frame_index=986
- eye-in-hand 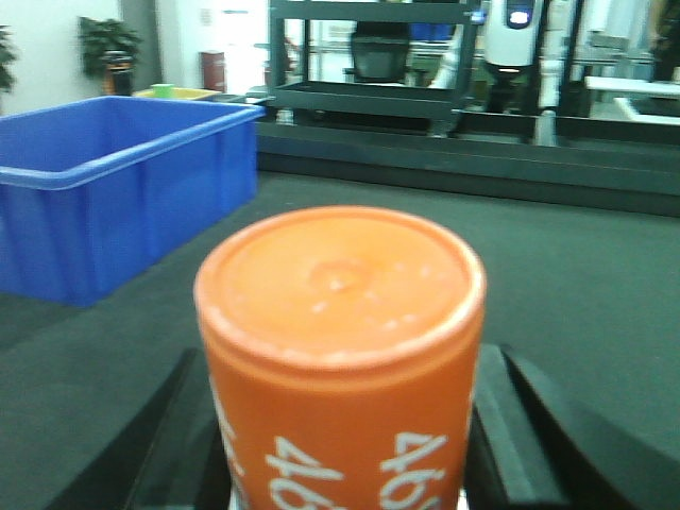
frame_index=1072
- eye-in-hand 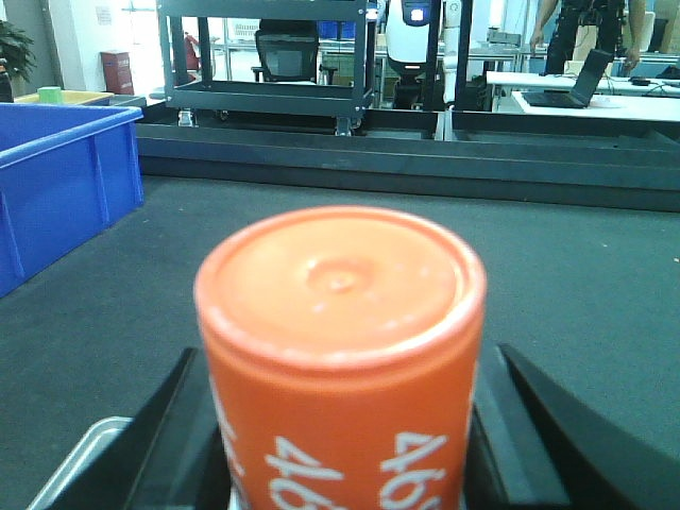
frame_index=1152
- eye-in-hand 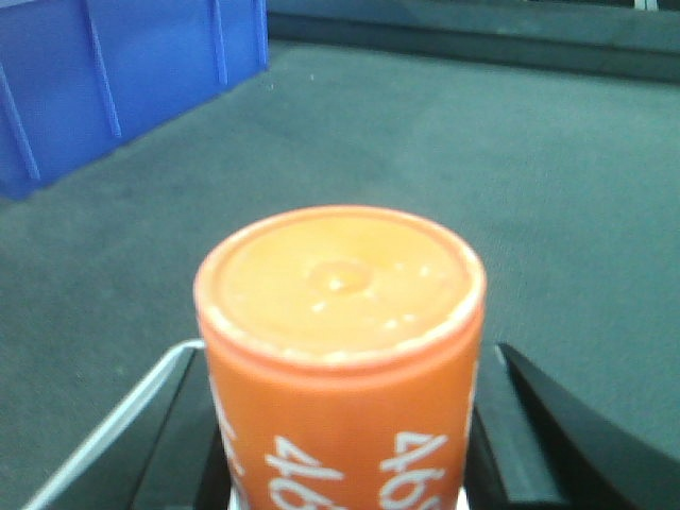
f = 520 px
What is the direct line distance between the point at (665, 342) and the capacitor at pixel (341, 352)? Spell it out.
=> Thirty-two centimetres.
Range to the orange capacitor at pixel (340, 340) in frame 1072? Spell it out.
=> Seven centimetres.
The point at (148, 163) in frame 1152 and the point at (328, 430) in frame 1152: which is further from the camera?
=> The point at (148, 163) in frame 1152.
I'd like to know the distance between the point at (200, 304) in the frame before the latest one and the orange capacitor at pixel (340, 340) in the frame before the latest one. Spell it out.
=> Two centimetres.
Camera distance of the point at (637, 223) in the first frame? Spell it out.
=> Eighty-eight centimetres.
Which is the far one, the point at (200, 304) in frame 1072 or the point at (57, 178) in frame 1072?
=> The point at (57, 178) in frame 1072.
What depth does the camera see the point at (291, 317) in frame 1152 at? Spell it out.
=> Seven centimetres.
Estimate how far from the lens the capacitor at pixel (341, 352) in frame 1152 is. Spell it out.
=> Six centimetres.
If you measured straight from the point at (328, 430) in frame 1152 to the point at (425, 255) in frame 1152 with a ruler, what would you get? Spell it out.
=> Three centimetres.
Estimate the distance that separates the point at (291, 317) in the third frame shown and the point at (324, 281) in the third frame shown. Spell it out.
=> One centimetre.
